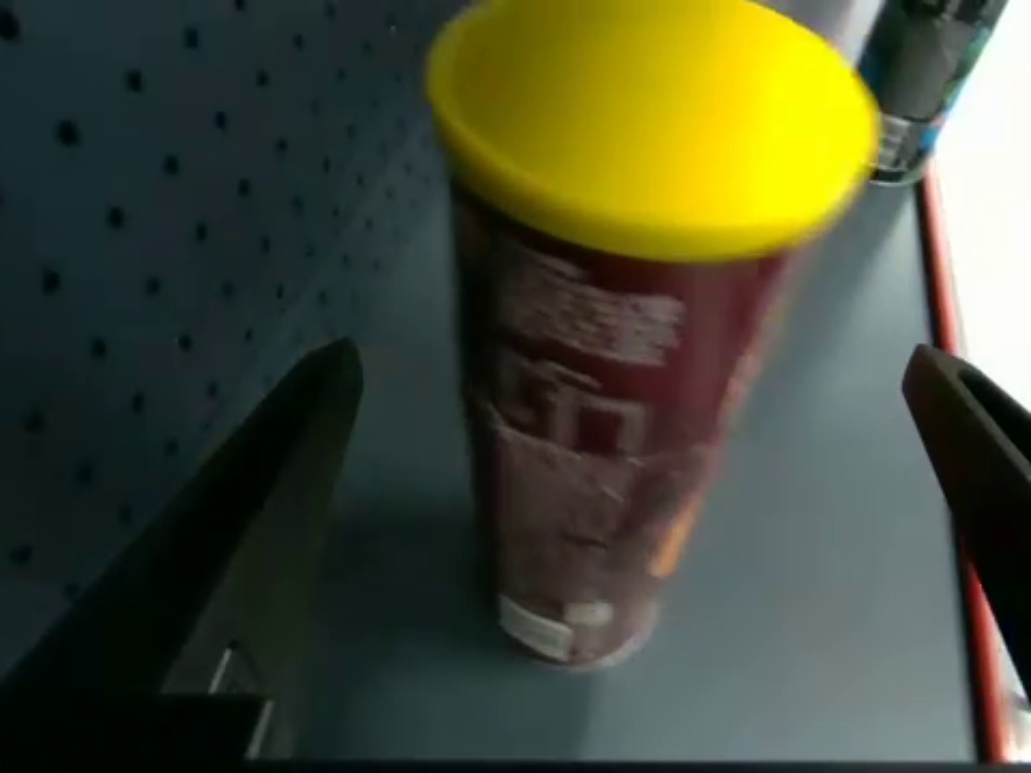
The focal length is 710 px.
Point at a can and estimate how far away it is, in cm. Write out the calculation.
Location: (926, 41)
Edge pixels: (864, 53), (955, 98)
Span in the image = √((955 − 864)² + (98 − 53)²) = 102 px
True span ≈ 5.7 cm
Distance = focal length × true span ÷ span in the image = 710 × 5.7 ÷ 102 = 39.7 cm
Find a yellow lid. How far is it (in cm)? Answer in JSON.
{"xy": [660, 121], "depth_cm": 10.5}
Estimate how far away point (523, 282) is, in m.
0.112
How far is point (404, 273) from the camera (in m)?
0.384
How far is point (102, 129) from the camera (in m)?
0.181
